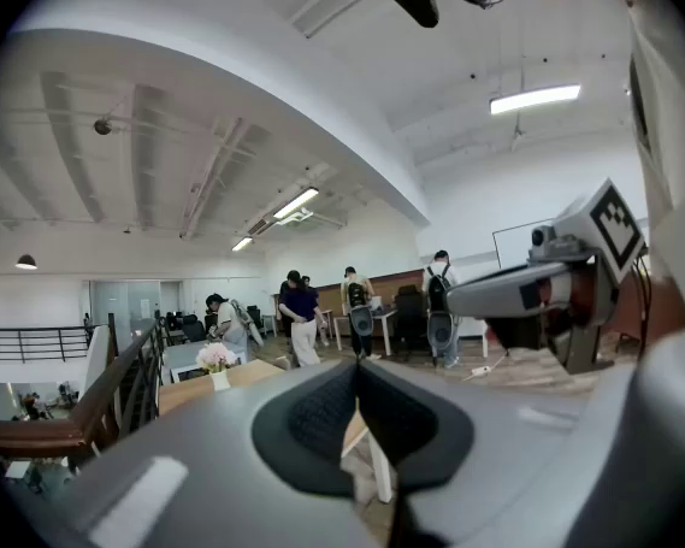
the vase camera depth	54 cm
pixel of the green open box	Not found
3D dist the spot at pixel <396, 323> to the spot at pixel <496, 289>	341 cm
